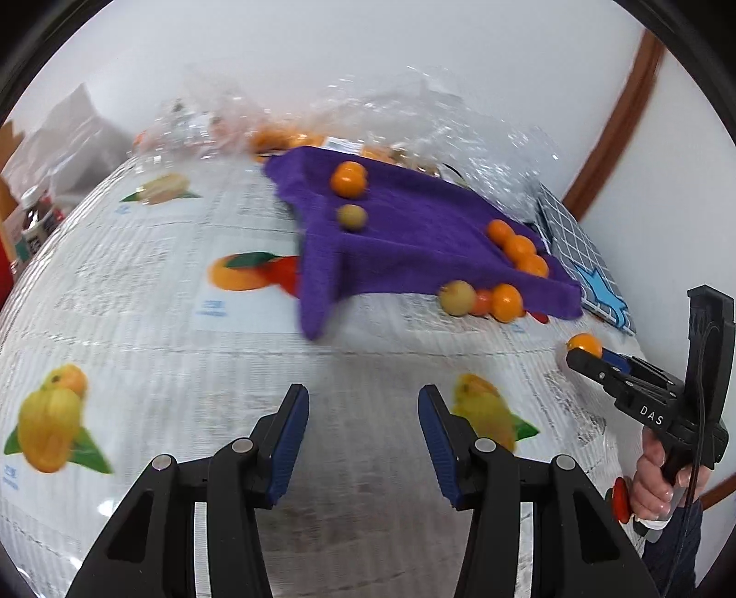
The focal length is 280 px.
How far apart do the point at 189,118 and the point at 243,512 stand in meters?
0.39

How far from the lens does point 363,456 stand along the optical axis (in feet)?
0.39

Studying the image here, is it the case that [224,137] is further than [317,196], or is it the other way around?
[224,137]

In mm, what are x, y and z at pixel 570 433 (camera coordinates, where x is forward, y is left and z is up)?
(164, -161, -89)

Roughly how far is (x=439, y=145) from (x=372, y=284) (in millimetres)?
351

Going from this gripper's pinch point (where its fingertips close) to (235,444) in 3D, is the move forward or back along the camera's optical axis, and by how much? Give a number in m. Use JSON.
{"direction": "back", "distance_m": 0.058}

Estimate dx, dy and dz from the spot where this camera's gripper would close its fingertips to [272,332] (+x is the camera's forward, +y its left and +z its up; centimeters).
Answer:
(2.0, 5.0, 2.7)

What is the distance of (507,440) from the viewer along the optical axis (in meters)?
0.15

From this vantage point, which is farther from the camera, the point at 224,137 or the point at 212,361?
the point at 224,137

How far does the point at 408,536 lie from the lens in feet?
0.32

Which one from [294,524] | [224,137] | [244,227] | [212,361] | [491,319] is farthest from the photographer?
[224,137]

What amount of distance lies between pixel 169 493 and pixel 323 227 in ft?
0.47

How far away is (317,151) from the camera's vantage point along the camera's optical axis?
0.29m

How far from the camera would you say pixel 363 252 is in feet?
0.57

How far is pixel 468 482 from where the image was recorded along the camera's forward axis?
0.07 meters

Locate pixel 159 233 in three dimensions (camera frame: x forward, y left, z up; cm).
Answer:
(17.3, 16.1, 6.7)

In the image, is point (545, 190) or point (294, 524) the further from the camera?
point (545, 190)

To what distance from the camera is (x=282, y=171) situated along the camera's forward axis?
0.27 meters

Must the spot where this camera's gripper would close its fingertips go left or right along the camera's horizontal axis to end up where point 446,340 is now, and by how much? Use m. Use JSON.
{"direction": "right", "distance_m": 0.058}

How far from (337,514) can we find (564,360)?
25.0 cm

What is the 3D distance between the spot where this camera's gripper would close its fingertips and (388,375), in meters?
0.03

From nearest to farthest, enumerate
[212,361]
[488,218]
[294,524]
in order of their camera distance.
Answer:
[294,524] → [212,361] → [488,218]

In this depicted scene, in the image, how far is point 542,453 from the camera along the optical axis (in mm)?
146

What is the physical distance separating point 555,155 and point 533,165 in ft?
0.15

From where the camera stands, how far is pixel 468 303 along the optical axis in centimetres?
20.1

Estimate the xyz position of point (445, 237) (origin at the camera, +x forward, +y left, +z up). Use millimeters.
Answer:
(295, -89, 90)

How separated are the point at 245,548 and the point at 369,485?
8.0 cm
